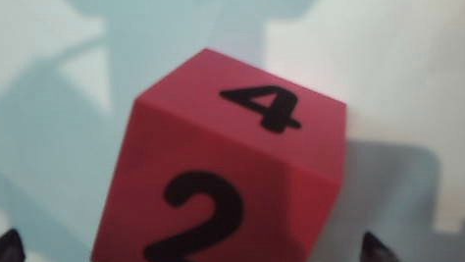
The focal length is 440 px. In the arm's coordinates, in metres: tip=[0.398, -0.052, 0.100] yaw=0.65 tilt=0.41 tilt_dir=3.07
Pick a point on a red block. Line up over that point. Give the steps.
Red block: pixel (219, 178)
Going straight down, the gripper lands at: (207, 220)
Offset right in the picture ~ 0.003 m
Offset up in the picture ~ 0.012 m
Picture right, in the arm's axes = (cos(yaw), sin(yaw)) = (cos(0.65), sin(0.65)) = (0.796, 0.605)
Picture up, in the arm's axes = (-sin(yaw), cos(yaw)) = (-0.605, 0.796)
Move = offset right * picture right + offset up * picture up = 0.003 * (0.796, 0.605) + 0.012 * (-0.605, 0.796) = (-0.005, 0.011) m
Goal = tip + move = (0.398, -0.052) + (-0.005, 0.011) = (0.393, -0.041) m
Length of the move = sqrt((-0.005)**2 + 0.011**2) = 0.012 m
Lined up before the move (within 0.02 m)? 0.012 < 0.02, so yes
